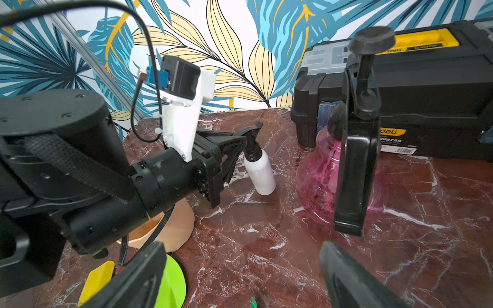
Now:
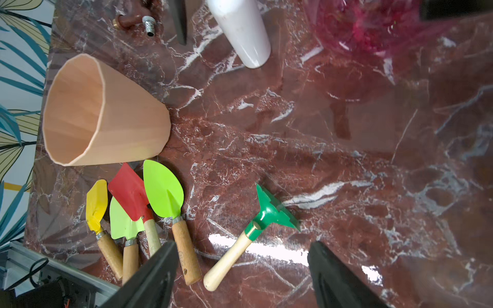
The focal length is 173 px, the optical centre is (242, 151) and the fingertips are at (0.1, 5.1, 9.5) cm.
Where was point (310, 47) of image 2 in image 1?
[300, 205]
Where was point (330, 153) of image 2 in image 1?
[310, 287]
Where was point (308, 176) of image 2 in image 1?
[293, 305]
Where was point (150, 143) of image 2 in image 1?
[174, 241]
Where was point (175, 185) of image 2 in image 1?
[180, 285]
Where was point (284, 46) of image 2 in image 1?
[284, 198]
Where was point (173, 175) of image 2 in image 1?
[182, 275]
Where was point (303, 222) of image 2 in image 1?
out of view
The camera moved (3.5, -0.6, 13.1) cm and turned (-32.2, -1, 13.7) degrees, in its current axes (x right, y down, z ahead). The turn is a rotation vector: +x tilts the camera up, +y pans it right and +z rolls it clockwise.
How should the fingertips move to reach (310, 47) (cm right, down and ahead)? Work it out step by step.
Match in image 1: (300, 205)
Lens distortion: small, but non-square pixels can throw off triangulation
Estimated depth: about 23.7 cm
Right of the camera: about 9.4 cm
Down from the camera: about -13.2 cm
From the fingertips = (right, down, depth) - fingertips = (9.4, -13.2, 23.7) - (0.1, 5.1, 9.5) = (9.3, -18.3, 14.2) cm
Between the fingers? no
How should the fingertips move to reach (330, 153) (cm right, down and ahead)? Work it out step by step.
Match in image 1: (310, 287)
Lens distortion: small
Corrected for the turn = (310, 287) rotated by (32.2, 1, -13.7) degrees = (314, 155)
Parallax in x = 314 - 330 = -16 px
Pixels from centre = 314 - 242 = 72 px
Depth = (focal length * move right - pixels from centre * move ahead) / parallax = (173 * 3.5 - 72 * 13.1) / (-16) = (605.5 - 943.2) / (-16) = -337.7 / (-16) = 21.1 cm
Right of the camera = (x - centre x) * depth / focal length = (330 - 242) * 21.1 / 173 = 10.7 cm
Down from the camera = (y - centre y) * depth / focal length = (153 - 151) * 21.1 / 173 = 0.2 cm
From the fingertips = (right, down, depth) - fingertips = (10.7, 0.2, 21.1) - (0.1, 5.1, 9.5) = (10.6, -4.9, 11.6) cm
Between the fingers? no
